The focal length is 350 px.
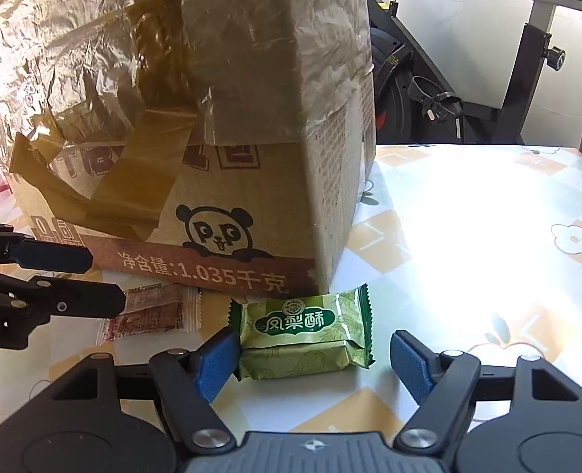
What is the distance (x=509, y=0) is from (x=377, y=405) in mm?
1149

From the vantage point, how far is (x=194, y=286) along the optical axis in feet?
0.740

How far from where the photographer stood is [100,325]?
0.210 m

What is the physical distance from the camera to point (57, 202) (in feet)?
0.391

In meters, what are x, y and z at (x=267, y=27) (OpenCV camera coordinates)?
(-0.009, -0.076, 0.112)

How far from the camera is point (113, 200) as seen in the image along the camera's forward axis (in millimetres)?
120

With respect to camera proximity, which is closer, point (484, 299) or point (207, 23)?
point (207, 23)

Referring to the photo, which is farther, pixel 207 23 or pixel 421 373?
pixel 207 23

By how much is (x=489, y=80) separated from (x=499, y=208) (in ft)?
3.260

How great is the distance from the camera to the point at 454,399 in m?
0.065

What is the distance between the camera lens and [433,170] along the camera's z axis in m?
0.309

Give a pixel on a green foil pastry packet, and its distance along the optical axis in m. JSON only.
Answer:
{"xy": [305, 338], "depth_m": 0.143}

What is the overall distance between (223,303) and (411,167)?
219 millimetres

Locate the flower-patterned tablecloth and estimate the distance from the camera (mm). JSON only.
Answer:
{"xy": [529, 230], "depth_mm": 216}

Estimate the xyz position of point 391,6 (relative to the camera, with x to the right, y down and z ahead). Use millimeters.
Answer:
(291, -700, 877)

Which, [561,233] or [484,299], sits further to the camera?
[561,233]

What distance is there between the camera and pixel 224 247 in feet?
0.617

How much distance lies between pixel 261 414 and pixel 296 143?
12.0 cm

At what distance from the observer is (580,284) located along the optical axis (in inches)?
6.48
